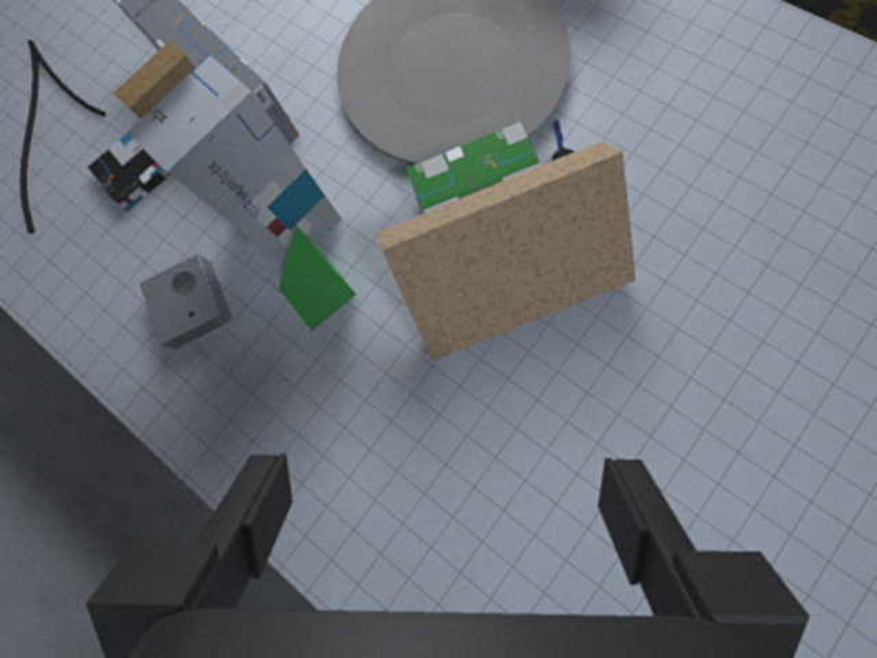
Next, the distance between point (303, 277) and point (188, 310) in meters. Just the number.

0.108

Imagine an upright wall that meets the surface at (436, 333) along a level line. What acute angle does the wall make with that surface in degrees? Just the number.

41

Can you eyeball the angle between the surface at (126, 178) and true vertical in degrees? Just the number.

90

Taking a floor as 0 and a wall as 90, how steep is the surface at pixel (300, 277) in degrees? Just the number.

50

